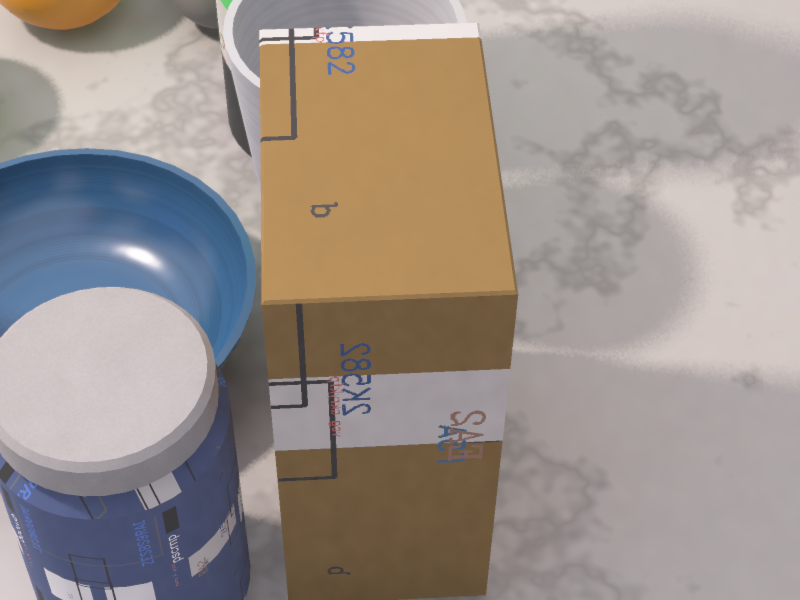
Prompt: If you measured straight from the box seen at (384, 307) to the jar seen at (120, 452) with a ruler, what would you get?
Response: I'd say 78 mm.

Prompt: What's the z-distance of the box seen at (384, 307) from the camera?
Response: Maybe 387 mm.

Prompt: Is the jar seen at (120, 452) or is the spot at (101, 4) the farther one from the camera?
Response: The spot at (101, 4) is the more distant one.

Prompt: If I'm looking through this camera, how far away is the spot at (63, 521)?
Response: That's 413 mm.

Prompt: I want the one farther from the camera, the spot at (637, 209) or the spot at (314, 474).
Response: The spot at (637, 209) lies farther out.

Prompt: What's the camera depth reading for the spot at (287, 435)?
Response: 427 mm.

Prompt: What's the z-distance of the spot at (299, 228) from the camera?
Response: 399 mm.

